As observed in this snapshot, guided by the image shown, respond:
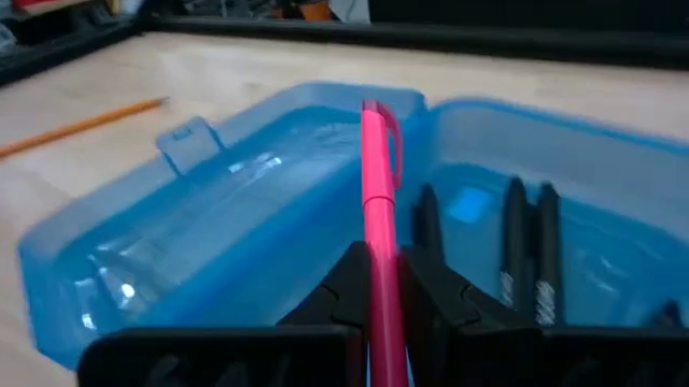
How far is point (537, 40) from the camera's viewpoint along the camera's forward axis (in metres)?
0.295

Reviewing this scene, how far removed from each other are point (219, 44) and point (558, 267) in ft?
1.591

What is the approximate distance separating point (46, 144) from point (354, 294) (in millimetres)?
372

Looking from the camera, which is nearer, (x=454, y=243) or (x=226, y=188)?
(x=454, y=243)

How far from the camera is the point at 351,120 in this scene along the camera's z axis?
26.9 cm

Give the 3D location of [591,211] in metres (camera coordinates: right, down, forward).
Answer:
(0.117, 0.008, 0.165)

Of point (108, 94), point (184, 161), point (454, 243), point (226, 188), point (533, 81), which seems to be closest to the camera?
point (454, 243)

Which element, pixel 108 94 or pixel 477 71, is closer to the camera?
pixel 477 71

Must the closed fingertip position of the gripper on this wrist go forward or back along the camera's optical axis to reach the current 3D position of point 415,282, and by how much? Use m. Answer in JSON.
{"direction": "back", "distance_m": 0.030}

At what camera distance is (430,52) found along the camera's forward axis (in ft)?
1.152

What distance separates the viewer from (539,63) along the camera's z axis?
0.300 meters

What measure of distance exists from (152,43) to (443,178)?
531 mm

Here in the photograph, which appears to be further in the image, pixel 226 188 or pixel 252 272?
pixel 226 188

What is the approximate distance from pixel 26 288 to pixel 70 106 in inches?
10.93

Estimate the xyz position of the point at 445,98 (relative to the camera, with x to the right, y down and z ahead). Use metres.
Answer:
(0.078, -0.076, 0.278)

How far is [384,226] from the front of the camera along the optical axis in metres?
0.101

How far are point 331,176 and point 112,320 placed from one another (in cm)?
13.2

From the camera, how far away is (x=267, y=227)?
0.621 feet

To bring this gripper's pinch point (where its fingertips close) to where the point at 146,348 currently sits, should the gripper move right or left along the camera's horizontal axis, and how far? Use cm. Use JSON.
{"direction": "left", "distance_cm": 3.1}

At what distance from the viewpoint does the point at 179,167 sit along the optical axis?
9.65 inches

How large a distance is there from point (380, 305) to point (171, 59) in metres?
0.482

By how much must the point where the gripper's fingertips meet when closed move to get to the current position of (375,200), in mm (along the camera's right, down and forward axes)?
(-2, -17, -2)

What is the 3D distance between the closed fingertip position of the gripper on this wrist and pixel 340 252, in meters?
0.066

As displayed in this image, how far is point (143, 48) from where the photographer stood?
51.3 centimetres

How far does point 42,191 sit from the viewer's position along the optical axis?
255mm

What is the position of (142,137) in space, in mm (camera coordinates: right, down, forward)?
(-175, -49, 299)

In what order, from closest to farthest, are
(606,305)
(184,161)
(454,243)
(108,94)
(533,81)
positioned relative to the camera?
(606,305), (454,243), (184,161), (533,81), (108,94)
